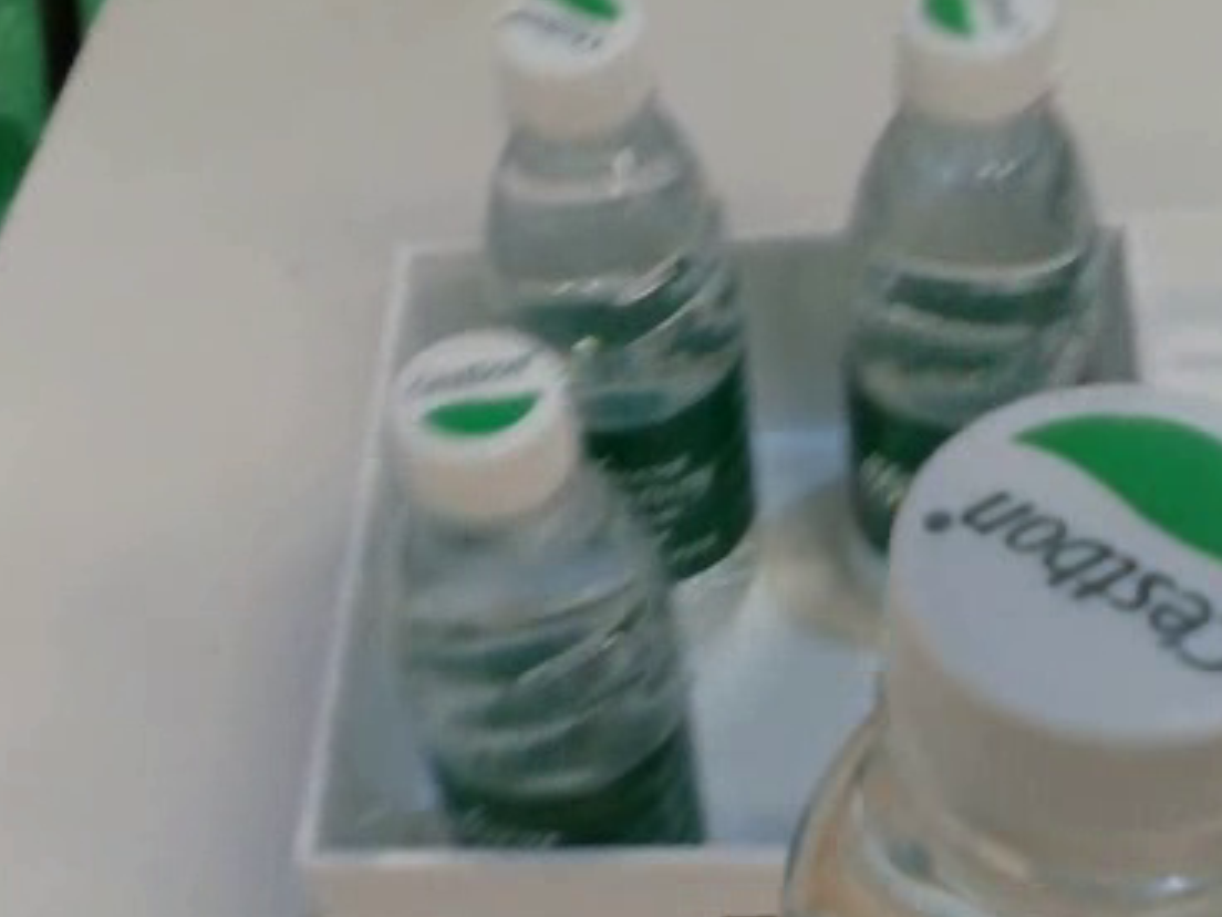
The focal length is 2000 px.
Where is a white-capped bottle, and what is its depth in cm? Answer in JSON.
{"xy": [539, 662], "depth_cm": 38.7}
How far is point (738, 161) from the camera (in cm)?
67.5
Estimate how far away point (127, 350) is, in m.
0.653
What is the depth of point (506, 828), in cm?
42.8
